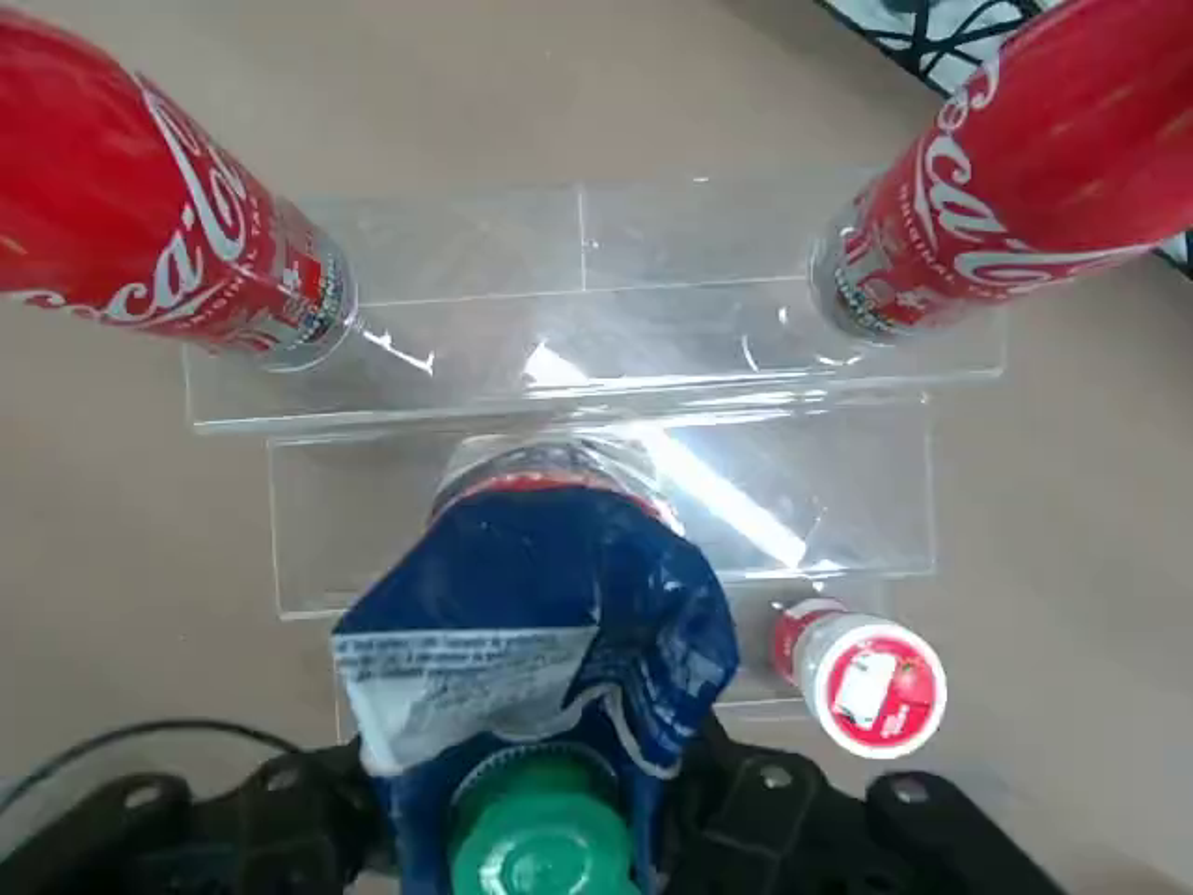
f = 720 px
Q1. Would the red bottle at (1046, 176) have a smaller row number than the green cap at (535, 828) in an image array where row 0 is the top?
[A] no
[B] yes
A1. [B]

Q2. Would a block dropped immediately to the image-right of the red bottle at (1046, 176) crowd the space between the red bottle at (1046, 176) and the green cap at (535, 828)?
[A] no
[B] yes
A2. [A]

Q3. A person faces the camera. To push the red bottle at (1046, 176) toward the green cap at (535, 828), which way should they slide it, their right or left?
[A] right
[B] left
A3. [A]

